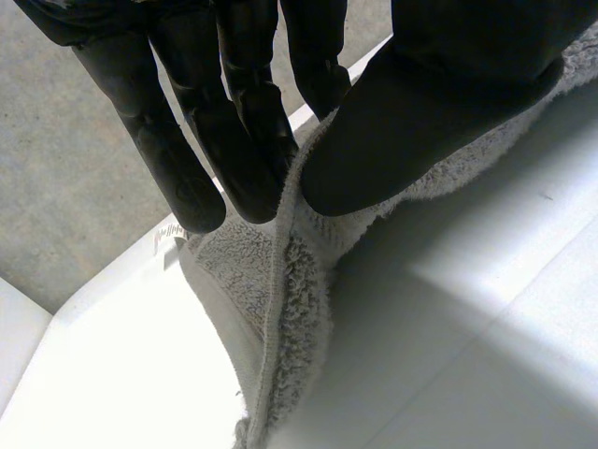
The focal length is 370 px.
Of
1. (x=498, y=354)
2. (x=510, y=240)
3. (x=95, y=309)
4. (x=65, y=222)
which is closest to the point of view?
(x=498, y=354)

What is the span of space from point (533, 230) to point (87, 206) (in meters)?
0.584

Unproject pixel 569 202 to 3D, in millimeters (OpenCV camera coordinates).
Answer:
(107, -10, 144)

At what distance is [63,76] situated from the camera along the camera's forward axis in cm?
50.2

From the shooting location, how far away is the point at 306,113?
584 mm

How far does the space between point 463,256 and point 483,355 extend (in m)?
0.045

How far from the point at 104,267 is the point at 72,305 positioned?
0.247 ft

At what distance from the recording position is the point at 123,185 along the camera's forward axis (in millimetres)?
565

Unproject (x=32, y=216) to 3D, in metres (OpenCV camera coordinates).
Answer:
(-0.390, -0.016, 0.530)

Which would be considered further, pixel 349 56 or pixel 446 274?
pixel 349 56

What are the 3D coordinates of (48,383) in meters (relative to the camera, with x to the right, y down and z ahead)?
(-0.242, 0.150, 0.350)

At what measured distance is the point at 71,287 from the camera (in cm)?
57.2

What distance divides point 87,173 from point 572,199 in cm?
58.6

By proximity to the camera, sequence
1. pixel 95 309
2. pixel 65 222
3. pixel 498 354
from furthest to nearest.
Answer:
pixel 65 222
pixel 95 309
pixel 498 354

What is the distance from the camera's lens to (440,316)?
0.449ft

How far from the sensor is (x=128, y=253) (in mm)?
565

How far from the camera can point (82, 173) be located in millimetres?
540

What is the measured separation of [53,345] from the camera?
434 millimetres

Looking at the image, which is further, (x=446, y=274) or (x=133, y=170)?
(x=133, y=170)

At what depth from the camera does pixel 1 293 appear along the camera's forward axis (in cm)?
49.7

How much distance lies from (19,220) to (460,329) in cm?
61.1

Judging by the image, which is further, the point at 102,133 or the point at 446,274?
the point at 102,133

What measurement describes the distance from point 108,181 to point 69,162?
57 millimetres
